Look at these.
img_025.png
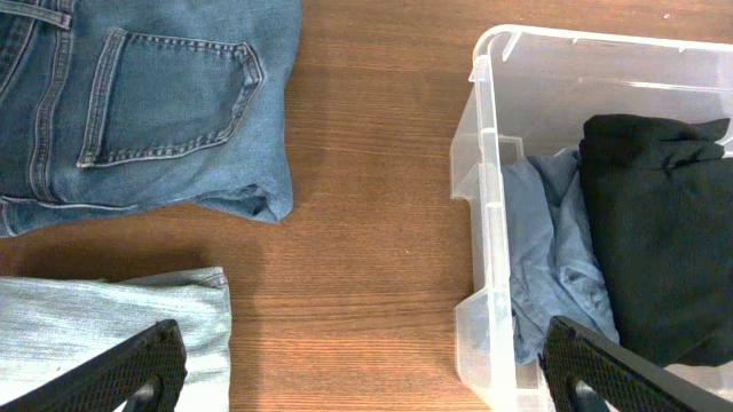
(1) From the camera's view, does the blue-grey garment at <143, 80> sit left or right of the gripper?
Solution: left
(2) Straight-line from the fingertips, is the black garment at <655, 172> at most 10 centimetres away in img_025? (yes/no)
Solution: no
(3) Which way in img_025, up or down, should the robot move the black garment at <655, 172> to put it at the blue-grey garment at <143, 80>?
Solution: up
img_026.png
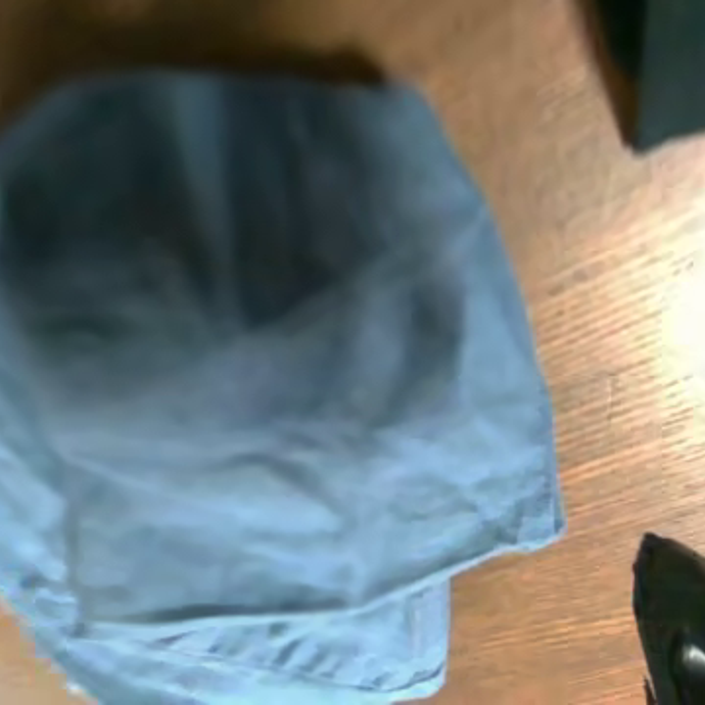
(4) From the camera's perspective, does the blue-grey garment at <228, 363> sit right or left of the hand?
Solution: left
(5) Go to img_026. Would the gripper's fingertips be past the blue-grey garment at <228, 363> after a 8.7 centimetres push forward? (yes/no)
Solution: yes
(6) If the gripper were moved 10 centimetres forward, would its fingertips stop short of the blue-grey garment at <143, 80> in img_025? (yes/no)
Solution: yes
